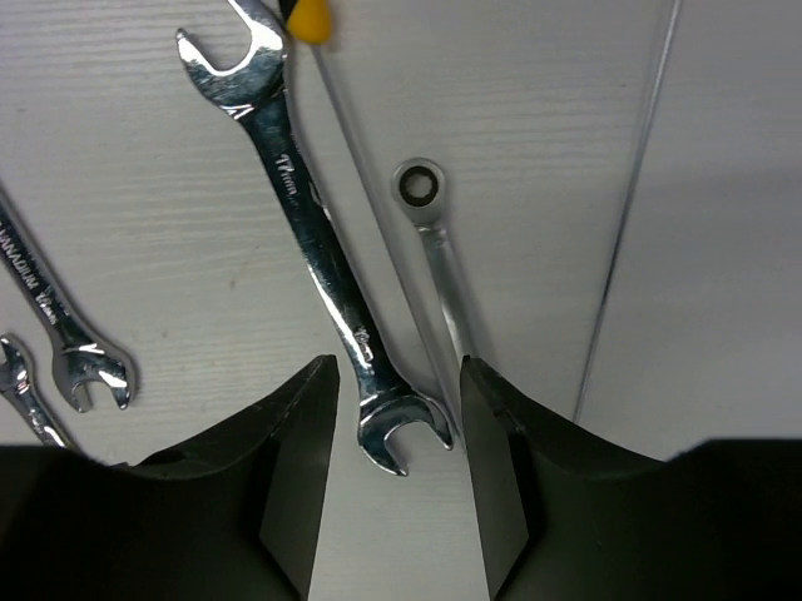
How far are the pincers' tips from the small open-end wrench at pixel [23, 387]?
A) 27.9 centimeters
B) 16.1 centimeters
B
